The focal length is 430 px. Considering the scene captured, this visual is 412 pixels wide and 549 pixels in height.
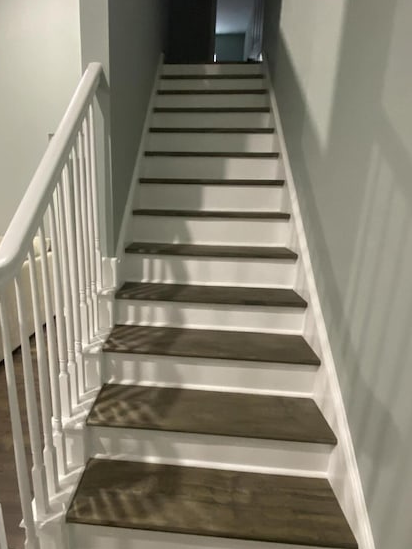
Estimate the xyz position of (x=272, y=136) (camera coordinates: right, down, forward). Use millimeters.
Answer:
(377, -798, 2612)

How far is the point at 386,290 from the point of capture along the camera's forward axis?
1.19 metres

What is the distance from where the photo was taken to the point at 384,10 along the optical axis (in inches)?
51.4

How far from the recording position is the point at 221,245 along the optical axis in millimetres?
2153

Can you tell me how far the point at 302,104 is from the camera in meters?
2.13

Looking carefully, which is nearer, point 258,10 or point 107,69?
point 107,69

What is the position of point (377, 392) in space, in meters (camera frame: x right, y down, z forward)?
(0.47, 0.33, 1.20)

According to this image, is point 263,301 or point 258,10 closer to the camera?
point 263,301

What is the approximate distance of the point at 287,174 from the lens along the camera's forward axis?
89.9 inches

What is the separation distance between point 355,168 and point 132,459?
1232mm

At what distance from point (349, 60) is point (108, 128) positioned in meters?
0.88

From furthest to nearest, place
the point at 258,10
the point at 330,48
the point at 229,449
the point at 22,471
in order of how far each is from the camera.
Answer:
the point at 258,10 → the point at 330,48 → the point at 229,449 → the point at 22,471

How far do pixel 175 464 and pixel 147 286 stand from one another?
0.79 m

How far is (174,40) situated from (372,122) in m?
3.67

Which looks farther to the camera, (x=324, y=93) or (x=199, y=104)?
(x=199, y=104)

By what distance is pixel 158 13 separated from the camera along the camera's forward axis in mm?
3170

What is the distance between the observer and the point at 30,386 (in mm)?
944

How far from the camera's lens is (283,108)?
2.58 metres

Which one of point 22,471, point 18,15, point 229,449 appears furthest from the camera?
point 18,15

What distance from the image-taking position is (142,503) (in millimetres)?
1244

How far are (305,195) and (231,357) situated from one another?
2.78 feet

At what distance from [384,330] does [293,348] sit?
542 millimetres

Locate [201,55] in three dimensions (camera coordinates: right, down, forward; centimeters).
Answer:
(-7, -219, 447)
